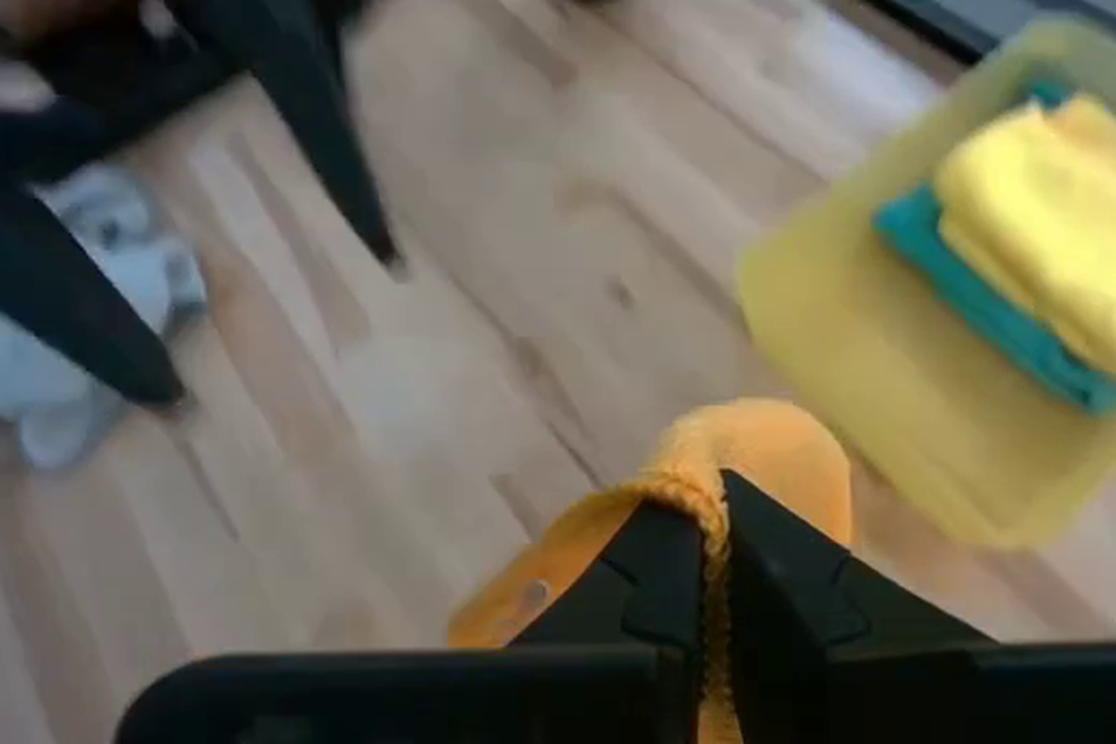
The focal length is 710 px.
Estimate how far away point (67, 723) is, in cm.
36.2
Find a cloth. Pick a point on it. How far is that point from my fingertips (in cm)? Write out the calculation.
Where the fingertips would meet: pixel (717, 500), depth: about 10.9 cm
Cloth: pixel (1022, 337), depth: about 36.3 cm
Ahead = object depth - fingertip depth = 36.3 - 10.9 = 25.4 cm
Right of the fingertips: about 18.3 cm
Down from the fingertips: about -4.1 cm
Total distance = sqrt(ahead^2 + right^2 + down^2) = sqrt(25.4^2 + 18.3^2 + (-4.1)^2) = 31.6 cm
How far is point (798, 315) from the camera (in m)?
0.407
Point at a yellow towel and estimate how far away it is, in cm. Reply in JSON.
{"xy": [1078, 225], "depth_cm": 34.8}
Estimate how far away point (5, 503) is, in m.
0.421
